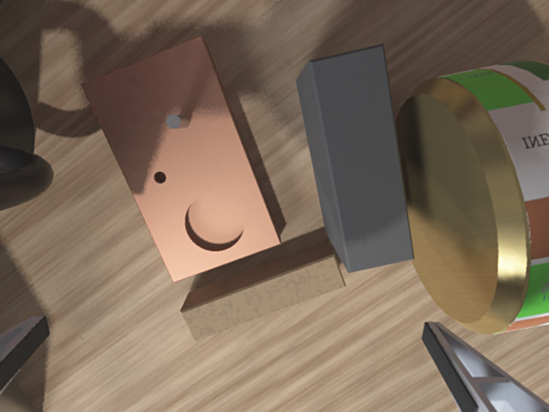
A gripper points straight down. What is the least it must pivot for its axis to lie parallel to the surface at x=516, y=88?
~35°
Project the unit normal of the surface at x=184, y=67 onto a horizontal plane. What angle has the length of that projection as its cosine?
~90°
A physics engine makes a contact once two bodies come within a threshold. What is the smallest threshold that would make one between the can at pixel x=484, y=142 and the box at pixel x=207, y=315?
~29 mm
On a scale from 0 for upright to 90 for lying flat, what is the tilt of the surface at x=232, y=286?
~0°
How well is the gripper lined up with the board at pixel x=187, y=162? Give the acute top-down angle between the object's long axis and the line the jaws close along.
~69°
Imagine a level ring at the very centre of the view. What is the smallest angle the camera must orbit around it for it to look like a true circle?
~12°
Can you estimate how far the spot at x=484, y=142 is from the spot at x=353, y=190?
~39 mm
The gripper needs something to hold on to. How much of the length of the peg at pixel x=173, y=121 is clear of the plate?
~17 mm
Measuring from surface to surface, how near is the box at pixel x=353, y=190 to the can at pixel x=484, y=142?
~10 mm
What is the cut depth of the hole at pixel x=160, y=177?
~7 mm
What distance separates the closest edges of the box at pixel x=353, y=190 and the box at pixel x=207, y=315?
~4 mm
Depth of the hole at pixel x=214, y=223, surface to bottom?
~5 mm
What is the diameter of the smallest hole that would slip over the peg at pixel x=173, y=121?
~5 mm
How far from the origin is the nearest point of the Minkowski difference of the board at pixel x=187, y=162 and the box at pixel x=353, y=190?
~21 mm
